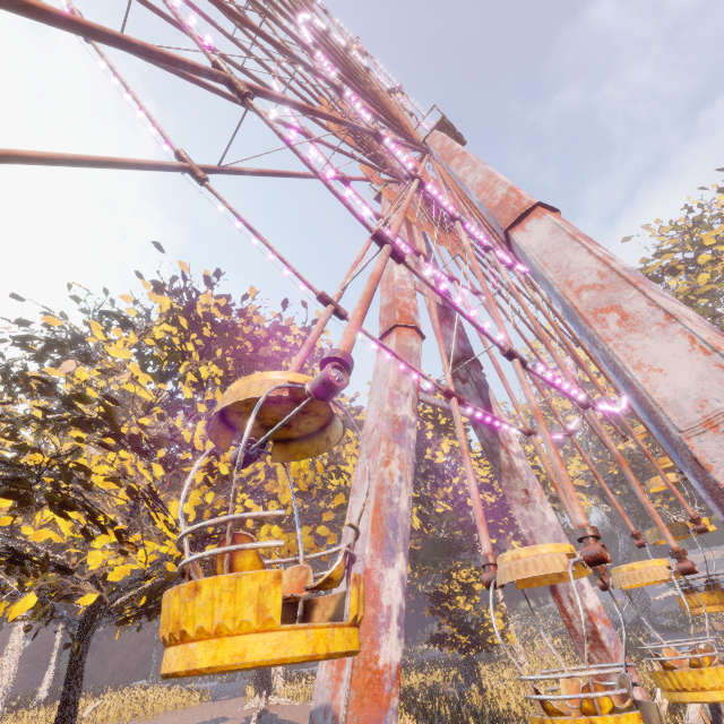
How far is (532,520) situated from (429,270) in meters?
11.8

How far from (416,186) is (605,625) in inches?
675

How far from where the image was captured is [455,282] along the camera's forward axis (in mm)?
16812

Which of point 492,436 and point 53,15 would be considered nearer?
point 53,15

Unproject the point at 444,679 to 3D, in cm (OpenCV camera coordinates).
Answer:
(855, 3309, 3775)

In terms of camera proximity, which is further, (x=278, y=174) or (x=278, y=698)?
(x=278, y=698)

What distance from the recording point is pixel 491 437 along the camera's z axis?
50.6 feet

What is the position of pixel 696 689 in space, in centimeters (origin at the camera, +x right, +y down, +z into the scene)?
(710, 695, 769)

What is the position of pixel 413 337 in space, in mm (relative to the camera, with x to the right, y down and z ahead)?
(1948, -921, 13703)

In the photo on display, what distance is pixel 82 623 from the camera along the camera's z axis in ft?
37.0

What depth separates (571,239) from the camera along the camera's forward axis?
848cm

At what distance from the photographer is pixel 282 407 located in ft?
14.7

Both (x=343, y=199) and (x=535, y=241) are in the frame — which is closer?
(x=343, y=199)

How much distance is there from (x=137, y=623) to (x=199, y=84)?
6646 cm

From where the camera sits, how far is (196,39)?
6.93 meters

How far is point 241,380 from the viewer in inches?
164

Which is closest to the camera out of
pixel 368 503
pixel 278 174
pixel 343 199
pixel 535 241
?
pixel 343 199

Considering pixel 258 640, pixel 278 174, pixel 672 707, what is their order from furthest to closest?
pixel 672 707 → pixel 278 174 → pixel 258 640

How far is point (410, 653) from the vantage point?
60.7 meters

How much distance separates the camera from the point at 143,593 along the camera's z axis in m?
15.9

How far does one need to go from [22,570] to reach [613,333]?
13.5 meters

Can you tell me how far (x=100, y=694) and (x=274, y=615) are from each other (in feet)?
211

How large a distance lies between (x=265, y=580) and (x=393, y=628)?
20.3 feet
